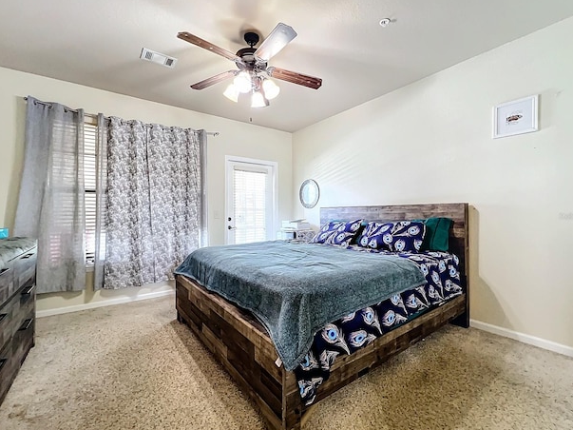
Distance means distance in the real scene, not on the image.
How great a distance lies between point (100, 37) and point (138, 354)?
2.71 m

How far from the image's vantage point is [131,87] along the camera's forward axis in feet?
10.6

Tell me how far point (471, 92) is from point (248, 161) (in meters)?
3.14

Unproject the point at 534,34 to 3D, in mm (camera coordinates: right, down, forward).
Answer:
(2132, -1546, 2221)

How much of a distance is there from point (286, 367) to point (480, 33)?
299cm

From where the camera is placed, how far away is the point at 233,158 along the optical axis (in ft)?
14.1

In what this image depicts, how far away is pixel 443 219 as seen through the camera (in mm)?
2689

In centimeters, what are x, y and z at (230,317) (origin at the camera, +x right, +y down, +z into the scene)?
(-36, 66, 169)

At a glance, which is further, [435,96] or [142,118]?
[142,118]

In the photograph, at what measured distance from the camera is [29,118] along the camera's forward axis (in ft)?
9.32

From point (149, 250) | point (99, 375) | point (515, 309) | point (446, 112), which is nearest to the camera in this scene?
point (99, 375)

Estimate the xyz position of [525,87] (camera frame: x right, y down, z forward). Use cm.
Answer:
(212, -113, 229)

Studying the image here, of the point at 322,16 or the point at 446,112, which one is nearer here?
the point at 322,16

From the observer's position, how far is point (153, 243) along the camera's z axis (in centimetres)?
351

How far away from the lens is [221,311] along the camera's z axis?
1.81 m

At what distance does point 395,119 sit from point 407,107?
0.18 m

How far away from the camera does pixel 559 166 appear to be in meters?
2.12

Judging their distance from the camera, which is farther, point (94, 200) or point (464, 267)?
point (94, 200)

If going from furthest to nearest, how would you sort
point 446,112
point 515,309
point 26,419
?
point 446,112 → point 515,309 → point 26,419

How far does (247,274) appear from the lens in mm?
1752

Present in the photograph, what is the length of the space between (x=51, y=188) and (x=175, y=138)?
1.50 m

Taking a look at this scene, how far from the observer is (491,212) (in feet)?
8.17

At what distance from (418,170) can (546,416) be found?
231 cm
